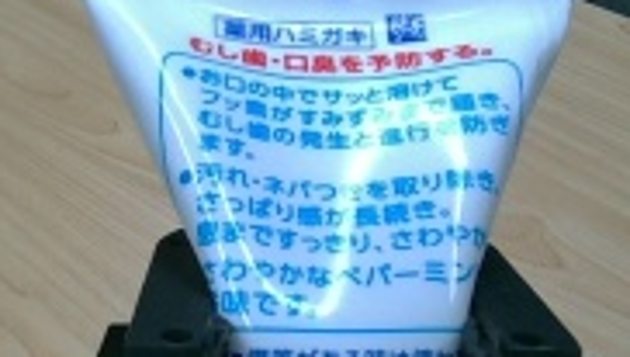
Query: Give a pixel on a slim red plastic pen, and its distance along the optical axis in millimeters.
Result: not found
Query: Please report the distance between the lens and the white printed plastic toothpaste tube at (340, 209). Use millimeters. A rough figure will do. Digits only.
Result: 84
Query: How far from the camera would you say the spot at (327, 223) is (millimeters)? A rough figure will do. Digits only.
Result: 84
